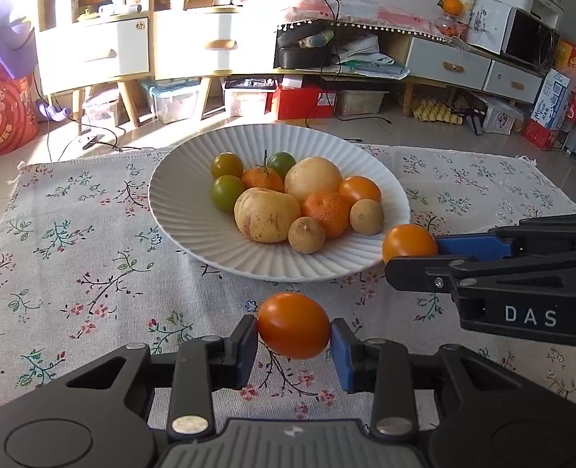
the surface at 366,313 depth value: 0.23 m.
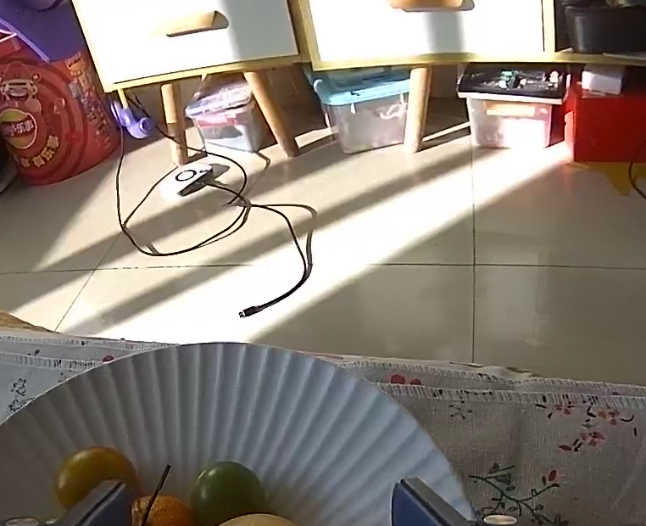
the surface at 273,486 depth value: 0.22 m.
